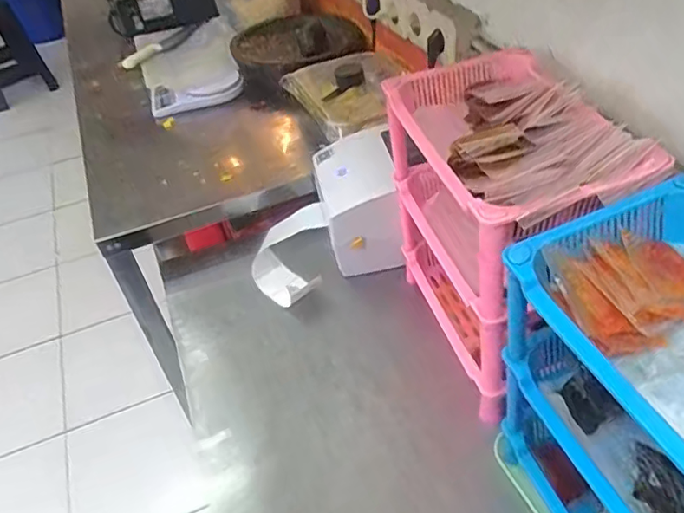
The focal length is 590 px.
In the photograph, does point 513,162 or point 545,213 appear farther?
point 513,162

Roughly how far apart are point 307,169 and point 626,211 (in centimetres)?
71.4

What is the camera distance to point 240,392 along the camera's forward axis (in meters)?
0.846

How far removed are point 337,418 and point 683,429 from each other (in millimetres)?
473

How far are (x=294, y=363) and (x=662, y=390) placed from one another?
53.0 cm

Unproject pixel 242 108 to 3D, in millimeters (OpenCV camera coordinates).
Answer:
(-218, -325, 1309)

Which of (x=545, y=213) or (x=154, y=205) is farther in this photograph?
(x=154, y=205)

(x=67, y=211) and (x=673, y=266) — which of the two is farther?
(x=67, y=211)

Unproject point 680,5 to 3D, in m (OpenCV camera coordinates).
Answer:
(0.337, -0.250, 0.567)

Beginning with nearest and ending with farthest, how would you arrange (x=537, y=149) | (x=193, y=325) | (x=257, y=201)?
(x=537, y=149), (x=193, y=325), (x=257, y=201)

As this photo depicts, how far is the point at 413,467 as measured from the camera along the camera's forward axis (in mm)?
747

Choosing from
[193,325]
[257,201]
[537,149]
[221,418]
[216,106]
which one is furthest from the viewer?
[216,106]

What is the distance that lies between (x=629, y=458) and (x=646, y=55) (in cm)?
41.8

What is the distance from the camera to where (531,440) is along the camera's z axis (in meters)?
0.650

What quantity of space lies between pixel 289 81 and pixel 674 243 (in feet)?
2.861

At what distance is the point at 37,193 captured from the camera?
0.955 metres

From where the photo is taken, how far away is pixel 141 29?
172.1 cm

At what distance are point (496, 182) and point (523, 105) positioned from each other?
158 mm

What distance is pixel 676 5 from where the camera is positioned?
22.56 inches

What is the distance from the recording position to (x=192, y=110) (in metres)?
1.284

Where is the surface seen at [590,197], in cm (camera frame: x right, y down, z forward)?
(22.9, -5.5, 52.9)

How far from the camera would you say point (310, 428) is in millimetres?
785

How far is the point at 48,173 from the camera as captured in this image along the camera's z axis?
0.954 meters
